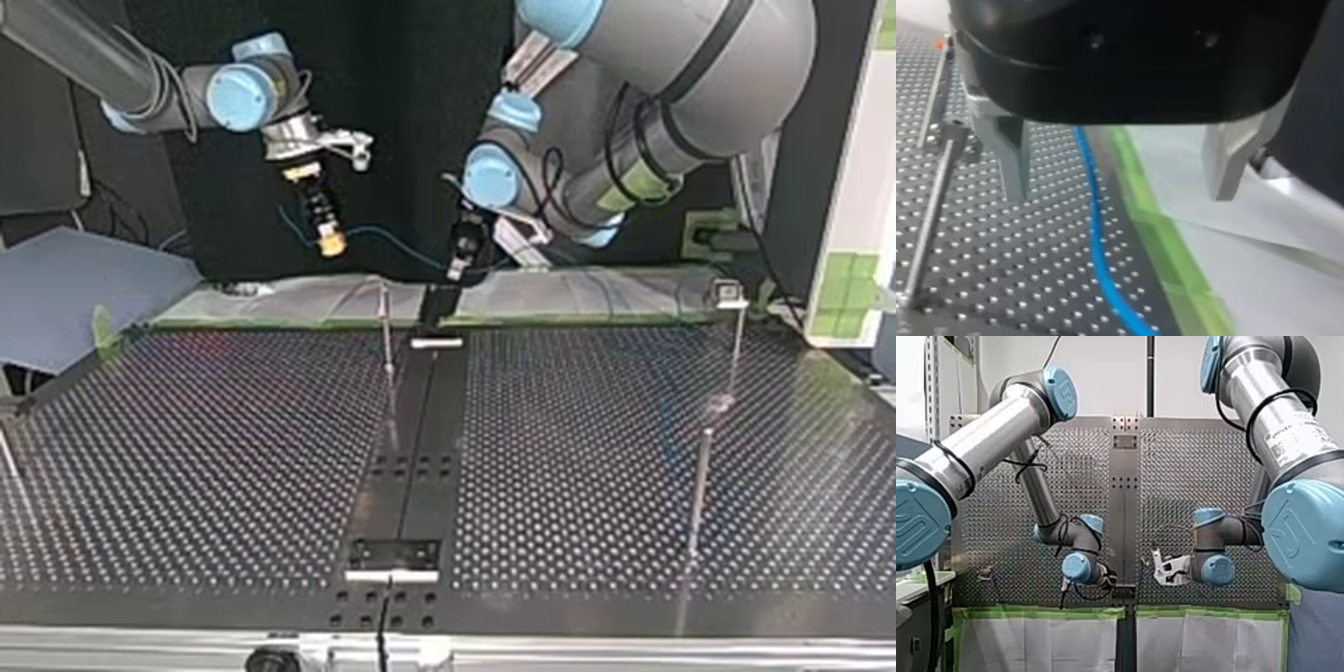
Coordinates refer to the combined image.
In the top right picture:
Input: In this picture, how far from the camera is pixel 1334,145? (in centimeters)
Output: Roughly 83.6 cm from the viewpoint.
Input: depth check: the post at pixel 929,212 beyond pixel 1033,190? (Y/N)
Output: N
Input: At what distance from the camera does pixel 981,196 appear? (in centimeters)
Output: Estimated at 45.2 cm.
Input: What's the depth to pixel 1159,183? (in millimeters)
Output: It's about 631 mm away.
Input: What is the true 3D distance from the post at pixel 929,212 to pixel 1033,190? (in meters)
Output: 0.208 m or so.
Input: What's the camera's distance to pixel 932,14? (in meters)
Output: It's roughly 1.034 m from the lens.
